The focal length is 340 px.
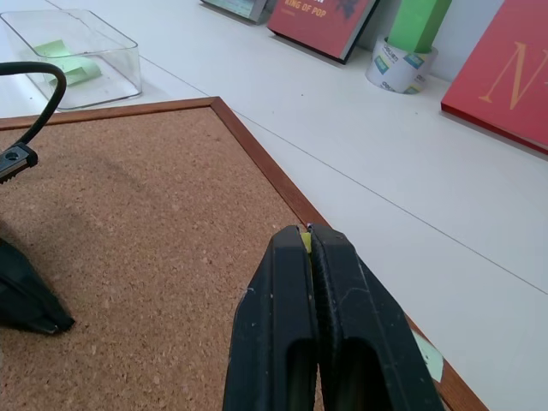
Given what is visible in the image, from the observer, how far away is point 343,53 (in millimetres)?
534

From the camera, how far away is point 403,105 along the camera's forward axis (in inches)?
18.66

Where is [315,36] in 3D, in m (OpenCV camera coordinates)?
(0.075, -0.280, 0.555)

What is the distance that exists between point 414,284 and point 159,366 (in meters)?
0.175

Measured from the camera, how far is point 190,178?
269mm

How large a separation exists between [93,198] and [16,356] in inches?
4.41

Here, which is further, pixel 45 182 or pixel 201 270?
pixel 45 182

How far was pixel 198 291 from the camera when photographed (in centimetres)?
19.5

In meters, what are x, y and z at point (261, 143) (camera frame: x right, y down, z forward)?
(-0.009, -0.064, 0.347)

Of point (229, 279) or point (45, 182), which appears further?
point (45, 182)

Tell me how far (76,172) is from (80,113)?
0.089 m

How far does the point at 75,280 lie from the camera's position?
0.189 meters

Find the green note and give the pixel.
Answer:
(430,356)

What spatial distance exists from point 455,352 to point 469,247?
10.5cm

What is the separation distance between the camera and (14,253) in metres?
0.170

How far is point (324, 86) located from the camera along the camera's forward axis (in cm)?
48.0

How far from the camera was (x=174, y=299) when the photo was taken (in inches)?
7.45

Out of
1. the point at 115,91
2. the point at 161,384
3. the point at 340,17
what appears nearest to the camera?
the point at 161,384
